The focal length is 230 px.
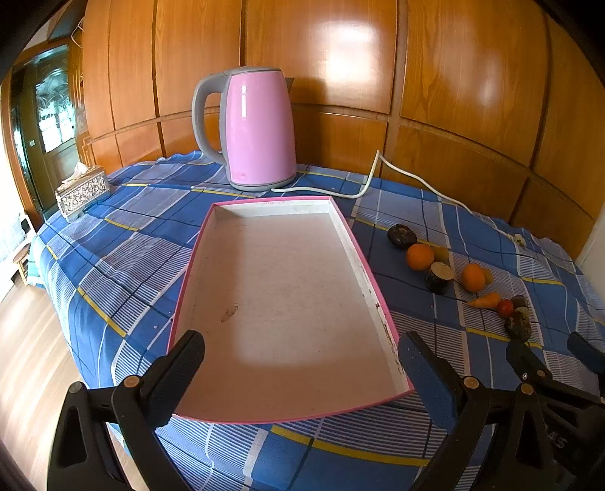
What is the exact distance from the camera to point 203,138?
0.36 metres

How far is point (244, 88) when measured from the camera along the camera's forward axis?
0.986 feet

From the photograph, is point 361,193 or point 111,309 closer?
point 111,309

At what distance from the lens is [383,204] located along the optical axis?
1.332 ft

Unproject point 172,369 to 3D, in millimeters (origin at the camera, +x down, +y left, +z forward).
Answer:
(40, 49, 72)

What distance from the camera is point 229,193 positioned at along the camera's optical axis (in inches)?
16.57

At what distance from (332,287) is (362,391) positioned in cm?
11.6

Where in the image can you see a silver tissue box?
(81, 191)

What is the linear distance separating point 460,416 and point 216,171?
1.976 feet

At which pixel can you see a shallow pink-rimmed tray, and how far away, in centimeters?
(368, 275), 22.9 centimeters

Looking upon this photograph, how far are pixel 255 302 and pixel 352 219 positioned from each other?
0.21 m

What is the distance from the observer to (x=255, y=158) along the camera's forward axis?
0.38 metres

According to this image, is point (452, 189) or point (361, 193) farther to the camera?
point (452, 189)

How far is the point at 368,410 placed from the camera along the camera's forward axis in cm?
15.2

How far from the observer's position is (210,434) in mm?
139

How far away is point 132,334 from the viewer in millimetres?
190

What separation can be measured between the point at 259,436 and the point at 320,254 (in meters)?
0.21

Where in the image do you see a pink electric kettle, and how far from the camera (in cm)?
(261, 128), 35.0 cm

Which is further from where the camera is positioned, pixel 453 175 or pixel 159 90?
pixel 159 90

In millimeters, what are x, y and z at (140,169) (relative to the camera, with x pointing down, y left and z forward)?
(-328, 557, 622)
